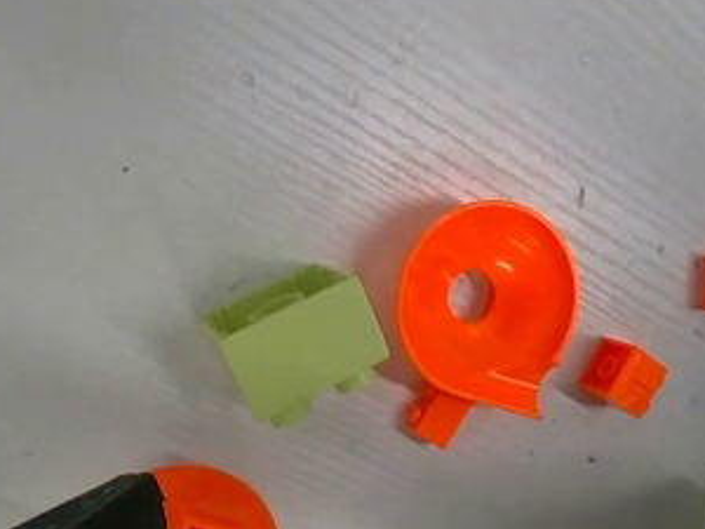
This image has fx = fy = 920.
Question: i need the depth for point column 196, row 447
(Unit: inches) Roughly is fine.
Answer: About 9 in

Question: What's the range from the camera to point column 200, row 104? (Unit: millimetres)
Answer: About 212 mm

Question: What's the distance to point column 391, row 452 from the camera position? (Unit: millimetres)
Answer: About 232 mm

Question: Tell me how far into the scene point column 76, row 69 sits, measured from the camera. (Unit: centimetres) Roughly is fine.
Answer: About 20 cm

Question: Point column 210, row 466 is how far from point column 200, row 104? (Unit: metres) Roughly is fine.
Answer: About 0.08 m

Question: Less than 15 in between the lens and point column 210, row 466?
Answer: Yep

